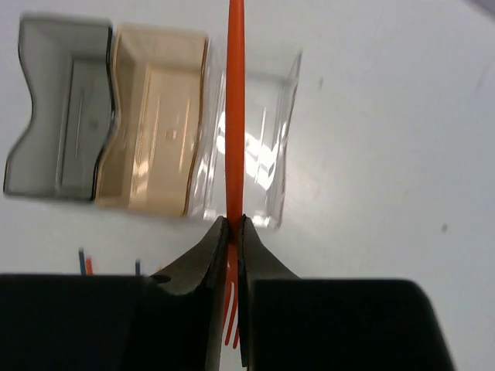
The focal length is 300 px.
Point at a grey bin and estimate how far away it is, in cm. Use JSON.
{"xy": [64, 52], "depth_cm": 31.0}
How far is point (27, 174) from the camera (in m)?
0.280
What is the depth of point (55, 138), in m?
0.323
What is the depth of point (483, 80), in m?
0.334
